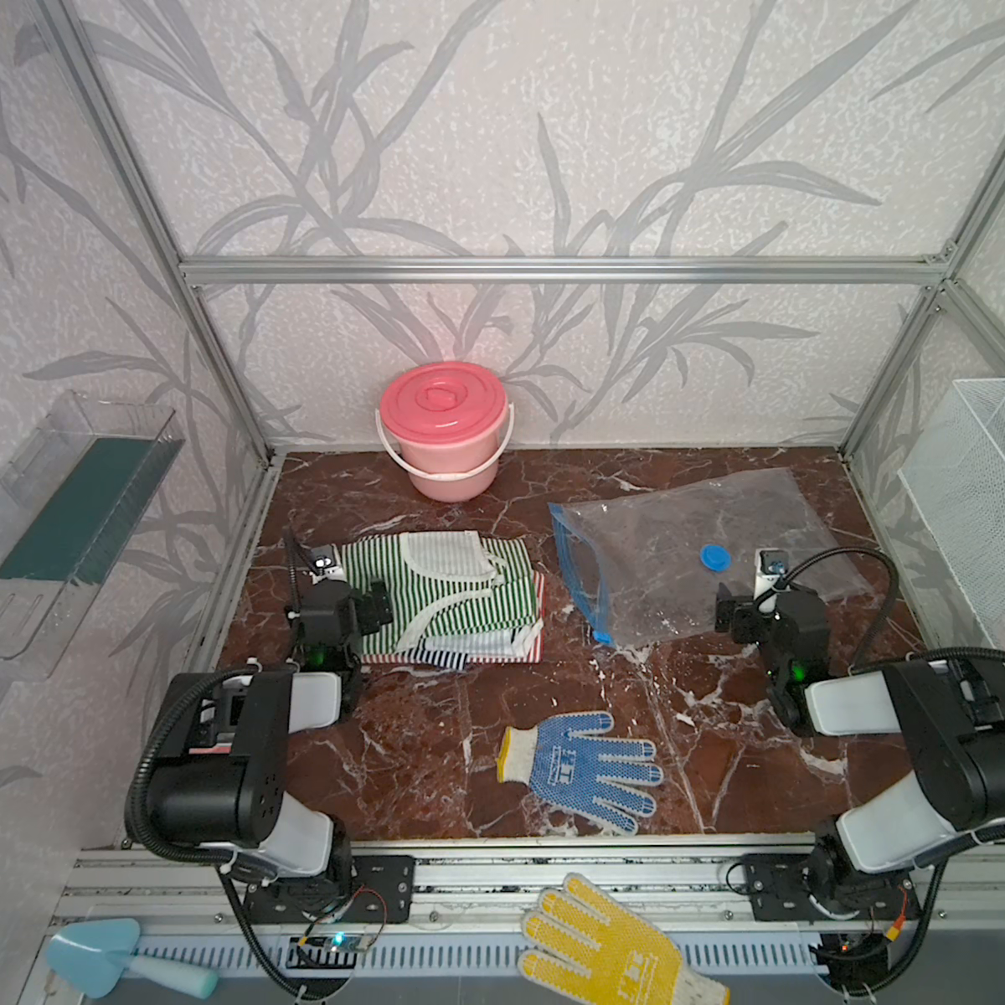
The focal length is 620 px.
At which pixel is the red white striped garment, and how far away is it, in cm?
(540, 586), 102.0 cm
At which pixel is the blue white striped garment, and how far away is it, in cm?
(449, 652), 92.0 cm
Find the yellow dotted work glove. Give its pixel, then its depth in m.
(602, 951), 0.704 m
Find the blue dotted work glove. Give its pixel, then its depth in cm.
(564, 760), 84.8 cm
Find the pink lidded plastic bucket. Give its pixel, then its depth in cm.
(447, 425), 101.0 cm
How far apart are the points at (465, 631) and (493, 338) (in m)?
0.510
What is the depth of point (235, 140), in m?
0.835
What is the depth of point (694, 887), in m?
0.764
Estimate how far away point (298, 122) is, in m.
0.821
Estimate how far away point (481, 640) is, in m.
0.933
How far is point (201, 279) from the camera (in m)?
0.958
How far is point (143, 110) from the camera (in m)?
0.800
